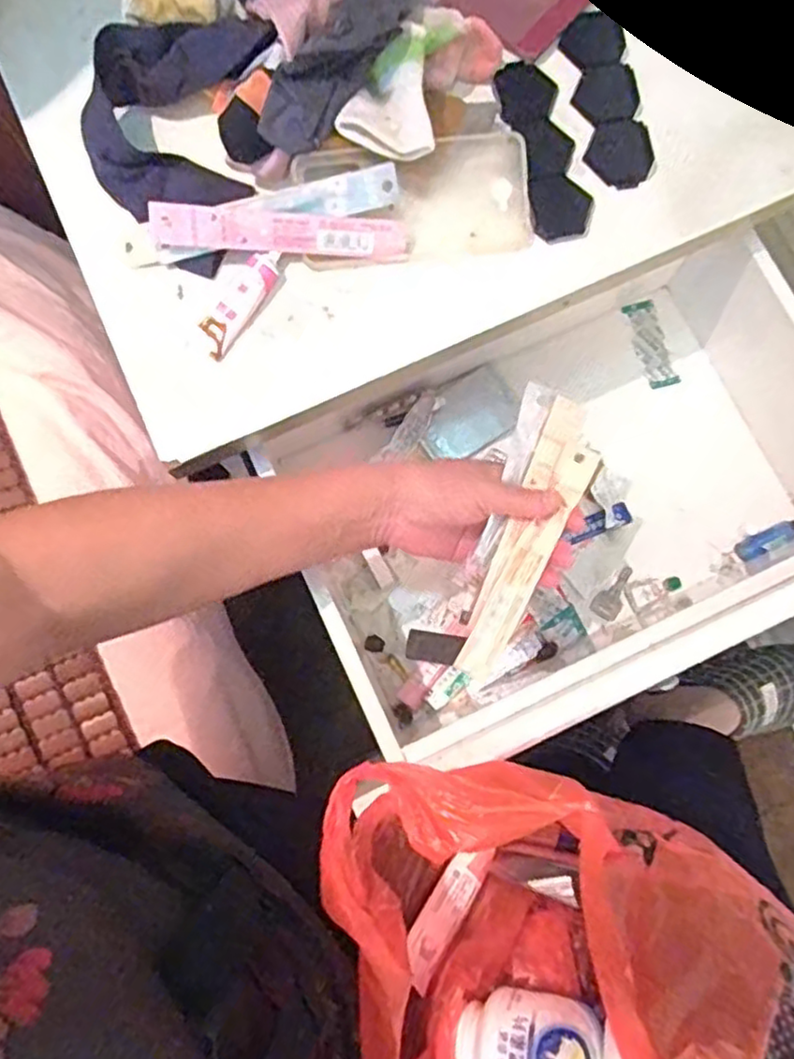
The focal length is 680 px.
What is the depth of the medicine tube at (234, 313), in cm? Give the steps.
Endpoints: (279, 254), (209, 355)
True span: about 8.7 cm
Span in pixels = sqrt((279 - 209)^2 + (355 - 254)^2) = 123 px
Distance from the camera = focal length * true span / span in pixels = 680 * 8.7 / 123 = 48.1 cm
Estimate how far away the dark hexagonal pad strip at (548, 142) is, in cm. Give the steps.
Endpoints: (518, 61), (570, 239)
True span: about 14.0 cm
Span in pixels = sqrt((570 - 518)^2 + (239 - 61)^2) = 185 px
Distance from the camera = focal length * true span / span in pixels = 680 * 14.0 / 185 = 51.5 cm
